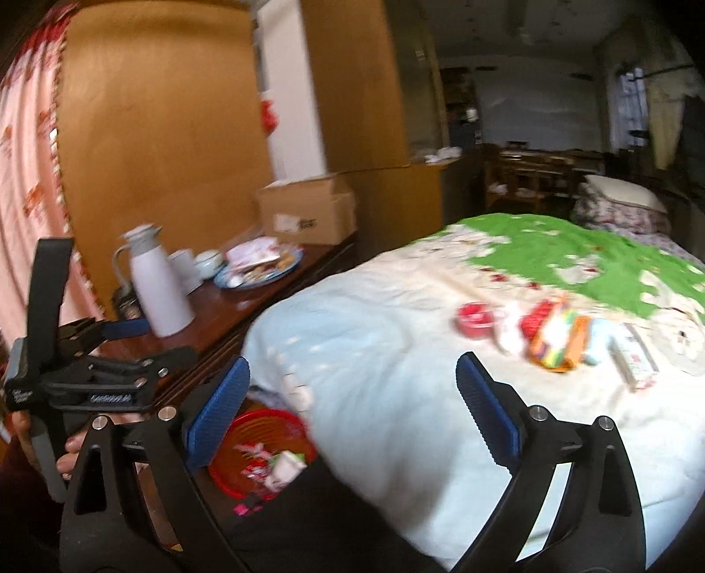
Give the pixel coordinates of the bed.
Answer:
(374, 334)

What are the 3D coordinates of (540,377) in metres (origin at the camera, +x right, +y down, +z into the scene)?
(0.216, 0.111, 0.246)

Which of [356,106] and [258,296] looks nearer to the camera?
[258,296]

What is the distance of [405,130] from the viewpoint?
96.3cm

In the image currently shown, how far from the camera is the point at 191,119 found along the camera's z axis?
82.7 centimetres

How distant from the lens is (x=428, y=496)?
170mm

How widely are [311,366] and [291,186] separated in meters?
0.901

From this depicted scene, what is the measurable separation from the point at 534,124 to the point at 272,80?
347.5cm

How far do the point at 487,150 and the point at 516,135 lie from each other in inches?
81.39

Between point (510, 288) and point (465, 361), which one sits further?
point (510, 288)

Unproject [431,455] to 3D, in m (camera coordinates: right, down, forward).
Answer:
(0.072, 0.160, 0.207)

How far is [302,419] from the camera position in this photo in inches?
11.78

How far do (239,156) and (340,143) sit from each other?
0.481 meters

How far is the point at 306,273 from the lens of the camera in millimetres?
937

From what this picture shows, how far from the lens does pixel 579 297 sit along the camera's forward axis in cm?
34.3

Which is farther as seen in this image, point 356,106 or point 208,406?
point 356,106

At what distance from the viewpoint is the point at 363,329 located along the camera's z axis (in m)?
0.395

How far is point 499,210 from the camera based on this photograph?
1756 mm
